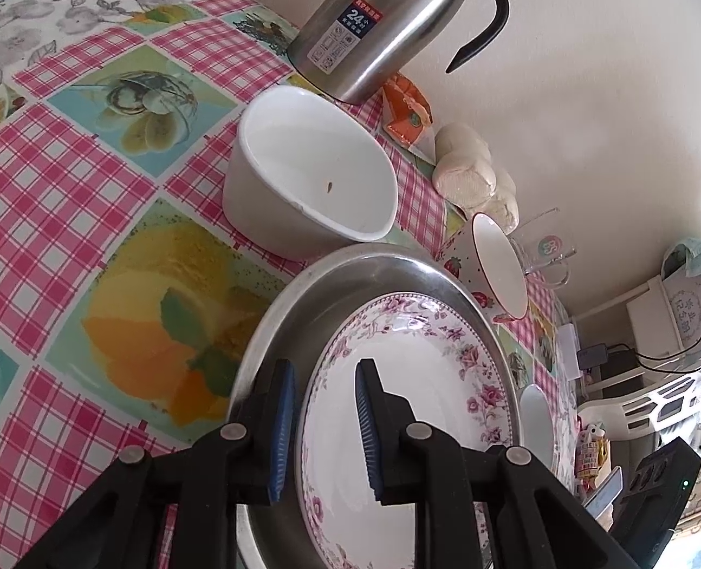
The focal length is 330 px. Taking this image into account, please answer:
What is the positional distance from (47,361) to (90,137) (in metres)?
0.140

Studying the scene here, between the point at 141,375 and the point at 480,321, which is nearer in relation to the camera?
the point at 141,375

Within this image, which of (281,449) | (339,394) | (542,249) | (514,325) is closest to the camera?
(281,449)

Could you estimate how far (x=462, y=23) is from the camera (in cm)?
36.0

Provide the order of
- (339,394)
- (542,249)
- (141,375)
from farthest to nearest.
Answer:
(542,249)
(339,394)
(141,375)

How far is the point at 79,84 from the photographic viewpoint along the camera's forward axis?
0.145m

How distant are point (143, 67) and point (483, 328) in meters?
0.340

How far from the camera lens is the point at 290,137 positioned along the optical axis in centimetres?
22.3

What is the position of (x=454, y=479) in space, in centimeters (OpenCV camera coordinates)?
(2.4, 4.3, 6.3)

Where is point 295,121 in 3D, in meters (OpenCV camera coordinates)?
(-0.037, -0.116, 0.213)

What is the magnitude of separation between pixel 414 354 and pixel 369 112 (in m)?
0.324

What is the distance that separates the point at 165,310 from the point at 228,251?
0.055m

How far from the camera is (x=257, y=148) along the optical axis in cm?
21.7

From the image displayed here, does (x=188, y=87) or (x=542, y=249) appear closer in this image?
(x=188, y=87)

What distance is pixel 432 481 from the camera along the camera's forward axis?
6.3cm

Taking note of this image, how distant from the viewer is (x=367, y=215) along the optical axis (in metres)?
0.220

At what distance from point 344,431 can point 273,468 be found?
0.322 feet

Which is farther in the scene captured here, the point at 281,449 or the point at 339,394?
the point at 339,394

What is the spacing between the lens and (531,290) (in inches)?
21.19

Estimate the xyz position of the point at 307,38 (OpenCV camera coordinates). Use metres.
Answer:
(-0.042, -0.283, 0.303)

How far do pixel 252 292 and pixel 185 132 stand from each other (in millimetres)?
127

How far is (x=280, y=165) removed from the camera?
0.239 metres

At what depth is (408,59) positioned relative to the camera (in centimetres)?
33.2
